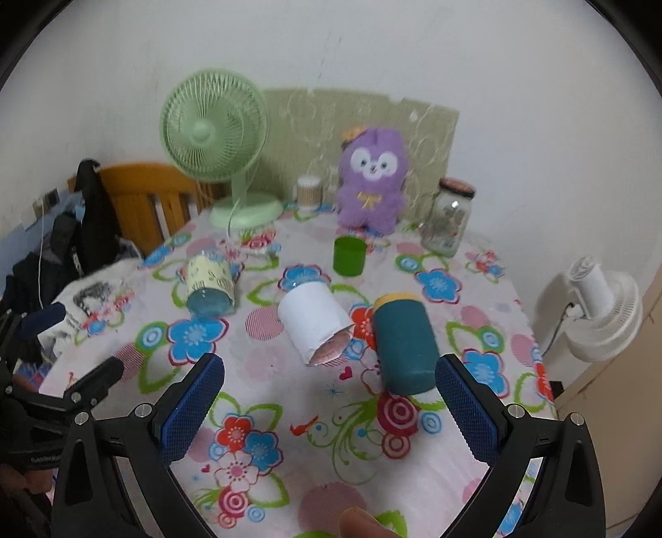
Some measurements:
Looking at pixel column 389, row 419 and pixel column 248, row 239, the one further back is pixel column 248, row 239.
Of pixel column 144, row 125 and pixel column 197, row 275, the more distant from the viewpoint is pixel column 144, row 125.
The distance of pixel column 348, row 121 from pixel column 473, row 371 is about 52.0 cm.
